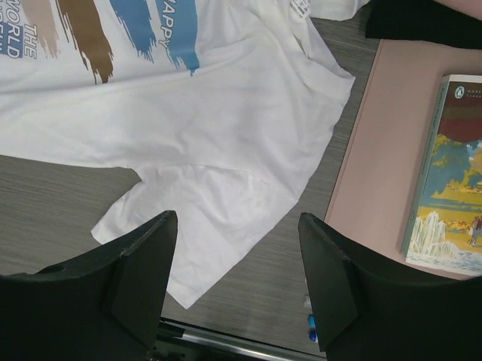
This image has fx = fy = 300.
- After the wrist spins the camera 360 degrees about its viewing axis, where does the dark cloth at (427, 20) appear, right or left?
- right
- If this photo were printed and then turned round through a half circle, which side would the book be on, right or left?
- left
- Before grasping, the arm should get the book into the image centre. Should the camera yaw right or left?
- right
